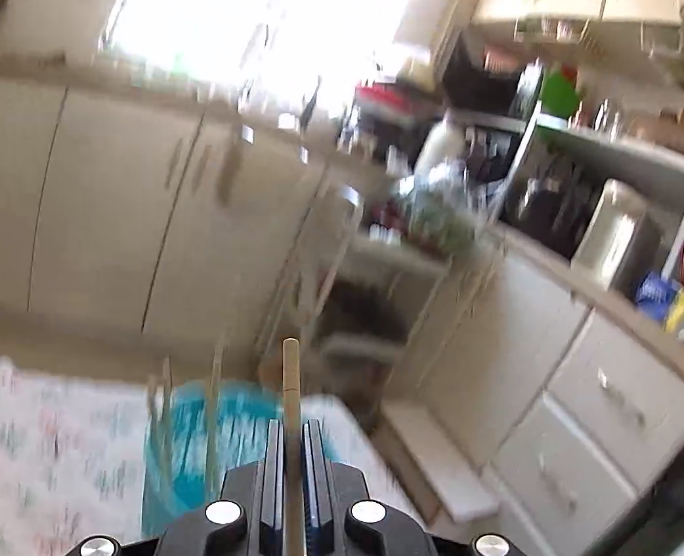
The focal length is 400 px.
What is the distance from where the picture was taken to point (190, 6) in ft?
4.03

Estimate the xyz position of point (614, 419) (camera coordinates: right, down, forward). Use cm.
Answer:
(55.4, 25.2, 63.3)

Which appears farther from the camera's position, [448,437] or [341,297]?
[341,297]

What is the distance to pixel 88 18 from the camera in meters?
1.04

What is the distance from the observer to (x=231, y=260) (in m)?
1.12

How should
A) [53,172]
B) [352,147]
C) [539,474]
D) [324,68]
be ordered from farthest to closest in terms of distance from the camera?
[324,68] > [352,147] > [53,172] > [539,474]

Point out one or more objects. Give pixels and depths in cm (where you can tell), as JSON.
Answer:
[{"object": "wooden chopstick", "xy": [292, 377]}, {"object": "teal cut-out basket", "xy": [184, 428], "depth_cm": 24.4}]

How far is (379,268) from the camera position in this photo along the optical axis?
1271mm

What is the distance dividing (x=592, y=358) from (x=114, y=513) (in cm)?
85.9

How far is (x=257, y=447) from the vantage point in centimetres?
27.8

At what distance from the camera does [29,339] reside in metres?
0.92

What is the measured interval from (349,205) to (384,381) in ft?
1.87

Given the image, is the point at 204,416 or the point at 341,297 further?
the point at 341,297

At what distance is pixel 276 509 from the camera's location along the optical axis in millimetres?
75

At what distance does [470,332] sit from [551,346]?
25.2cm

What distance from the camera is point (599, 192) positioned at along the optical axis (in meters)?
1.28

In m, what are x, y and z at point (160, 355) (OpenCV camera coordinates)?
(-0.568, 0.236, 1.160)

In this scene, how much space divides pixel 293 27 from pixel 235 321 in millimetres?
1215
